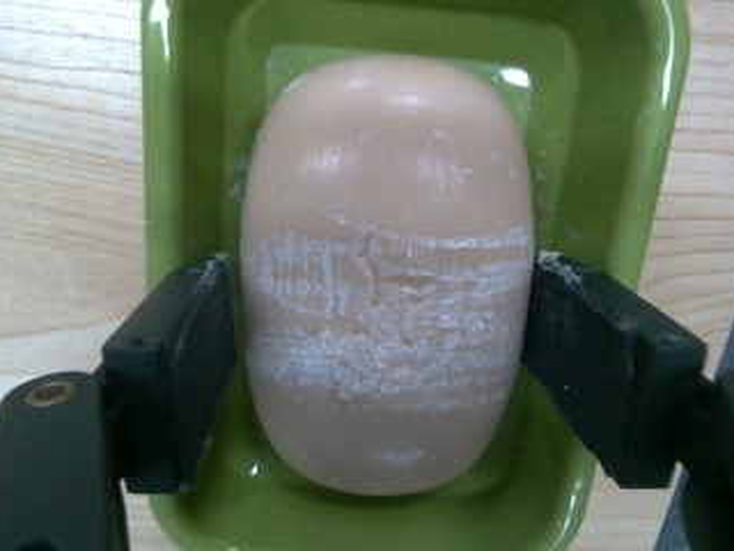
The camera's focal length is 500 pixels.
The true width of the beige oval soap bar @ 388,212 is 4.5 cm.
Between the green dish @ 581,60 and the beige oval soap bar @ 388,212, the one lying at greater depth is the green dish.
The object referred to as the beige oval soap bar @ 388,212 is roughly 6.9 cm long.
